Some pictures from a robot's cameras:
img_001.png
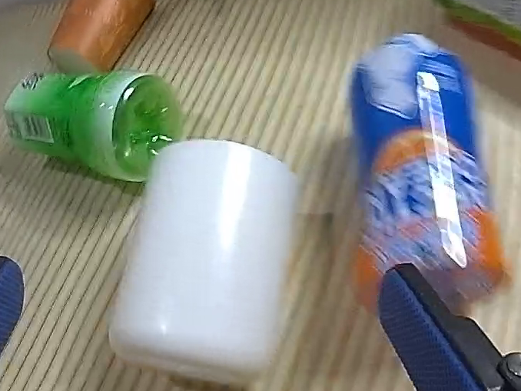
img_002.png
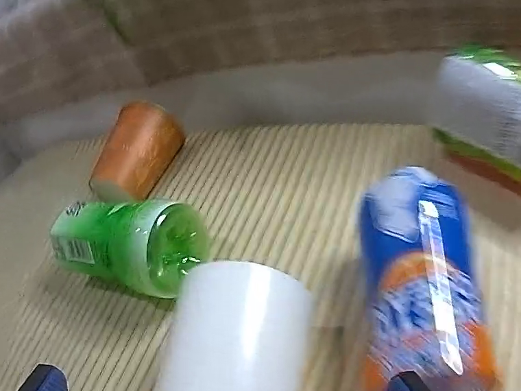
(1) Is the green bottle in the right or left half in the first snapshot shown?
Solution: Left.
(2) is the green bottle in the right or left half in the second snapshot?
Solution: Left.
